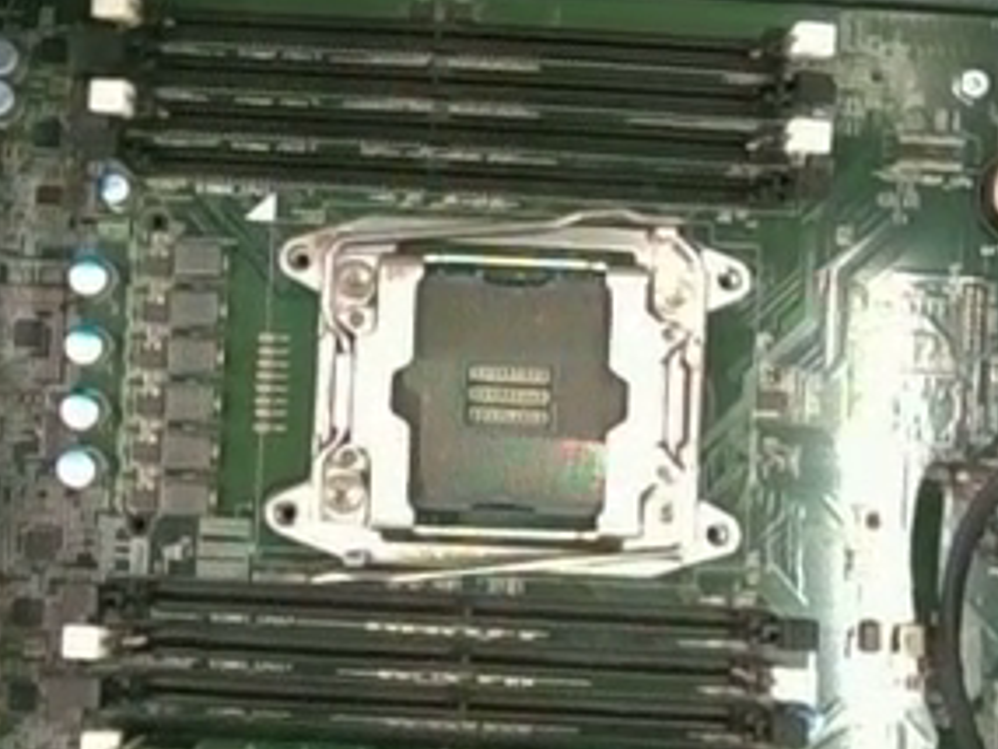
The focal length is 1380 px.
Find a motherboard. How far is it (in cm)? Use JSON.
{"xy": [351, 432], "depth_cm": 29.9}
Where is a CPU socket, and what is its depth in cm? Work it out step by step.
Pixel: (506, 365)
Endpoints: (316, 395), (702, 395)
Apparent size = 702 - 316 = 386 px
Actual size: about 8.4 cm
Distance = focal length * actual size / apparent size = 1380 * 8.4 / 386 = 30.0 cm
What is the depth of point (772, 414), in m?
0.304
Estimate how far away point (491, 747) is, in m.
0.300
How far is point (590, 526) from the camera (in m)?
0.300
